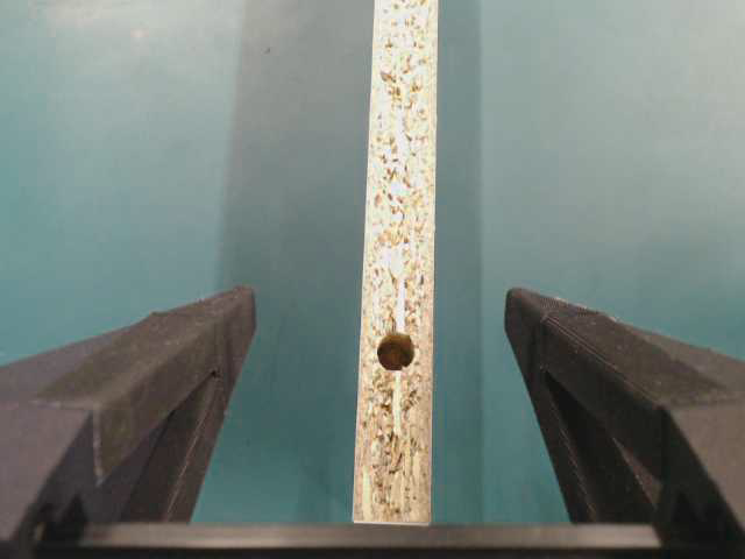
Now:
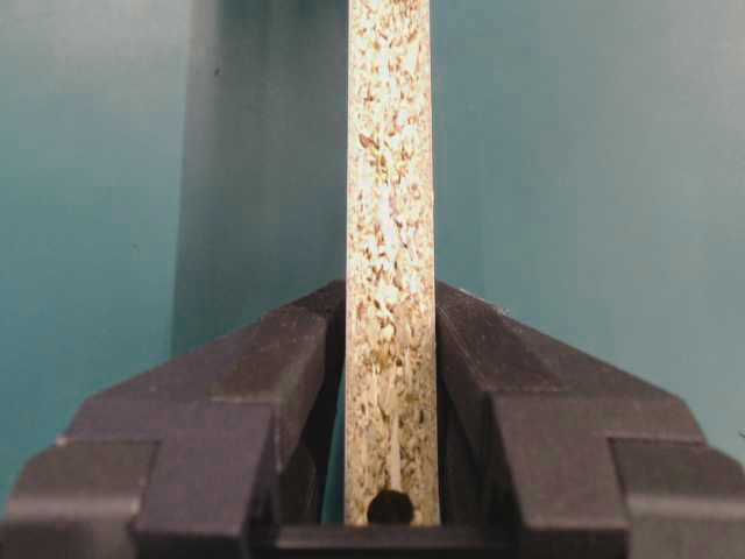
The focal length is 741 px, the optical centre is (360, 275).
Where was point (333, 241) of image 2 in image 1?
[360, 187]
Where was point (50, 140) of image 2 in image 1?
[128, 101]
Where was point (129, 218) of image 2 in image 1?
[191, 164]
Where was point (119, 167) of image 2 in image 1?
[184, 123]
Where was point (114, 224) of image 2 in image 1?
[179, 168]
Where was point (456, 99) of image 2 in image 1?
[465, 76]
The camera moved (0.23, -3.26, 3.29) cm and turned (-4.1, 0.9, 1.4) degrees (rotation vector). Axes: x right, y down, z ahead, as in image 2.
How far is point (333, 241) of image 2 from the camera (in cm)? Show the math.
Match in image 1: (360, 187)
Lens distortion: small
Corrected for the turn = (360, 187) rotated by (4.1, -0.9, -1.4) degrees = (345, 133)
Shift in y = 133 - 241 = -108 px
Pixels from centre = 133 - 275 = -142 px
Depth = (focal length * move down - pixels from centre * move ahead) / shift = (741 * (-3.26) - (-142) * 3.29) / (-108) = (-2415.66 - (-467.18)) / (-108) = -1948.48 / (-108) = 18.0 cm
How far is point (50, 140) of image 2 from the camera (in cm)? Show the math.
Match in image 1: (128, 101)
Lens distortion: small
Corrected for the turn = (128, 101) rotated by (4.1, -0.9, -1.4) degrees = (106, 49)
Shift in y = 49 - 140 = -91 px
Pixels from centre = 49 - 275 = -226 px
Depth = (focal length * move down - pixels from centre * move ahead) / shift = (741 * (-3.26) - (-226) * 3.29) / (-91) = (-2415.66 - (-743.54)) / (-91) = -1672.12 / (-91) = 18.4 cm
